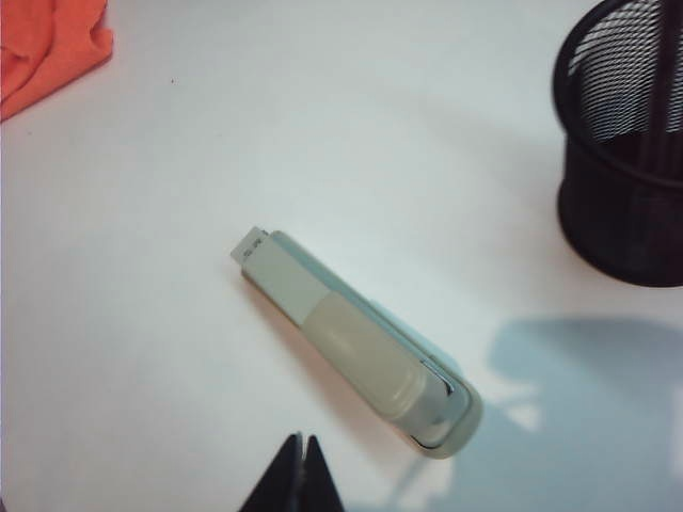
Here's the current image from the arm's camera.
please estimate depth for the surface at (378, 396)
193 mm
Give me the depth of the surface at (266, 34).
393 mm
Do you think the surface at (665, 209) or the surface at (291, 456) is closer to the camera?
the surface at (291, 456)
Depth estimate for the surface at (318, 40), please.
369 mm
